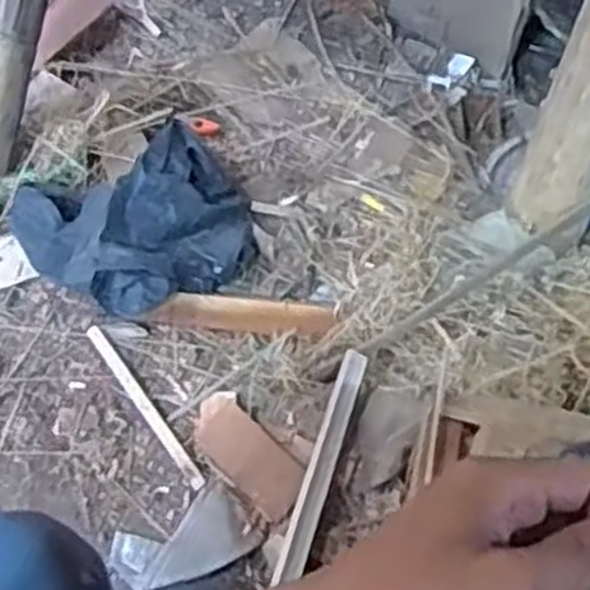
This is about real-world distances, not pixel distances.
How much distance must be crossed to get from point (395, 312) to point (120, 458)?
1.006ft

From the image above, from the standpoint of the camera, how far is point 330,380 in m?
0.91

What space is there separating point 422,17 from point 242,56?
9.23 inches

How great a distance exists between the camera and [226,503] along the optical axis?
86.4 centimetres

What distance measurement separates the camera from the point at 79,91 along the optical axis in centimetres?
105.8

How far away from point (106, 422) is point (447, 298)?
14.29 inches

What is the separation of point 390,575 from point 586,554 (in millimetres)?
64

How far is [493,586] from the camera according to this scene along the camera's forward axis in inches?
11.27

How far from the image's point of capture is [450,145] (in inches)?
42.50

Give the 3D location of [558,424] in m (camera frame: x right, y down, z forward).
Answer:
(0.200, 0.098, 0.726)

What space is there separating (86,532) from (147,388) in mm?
149

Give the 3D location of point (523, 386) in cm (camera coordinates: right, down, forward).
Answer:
(19.9, 7.9, 83.2)

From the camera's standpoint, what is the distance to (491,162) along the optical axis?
1.07 m

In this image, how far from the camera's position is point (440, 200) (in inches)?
40.72

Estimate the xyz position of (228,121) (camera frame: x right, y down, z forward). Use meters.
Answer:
(-0.080, -0.209, 1.080)

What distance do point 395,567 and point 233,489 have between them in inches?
23.08

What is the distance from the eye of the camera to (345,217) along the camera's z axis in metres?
1.02

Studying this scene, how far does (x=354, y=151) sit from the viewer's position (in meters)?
1.06
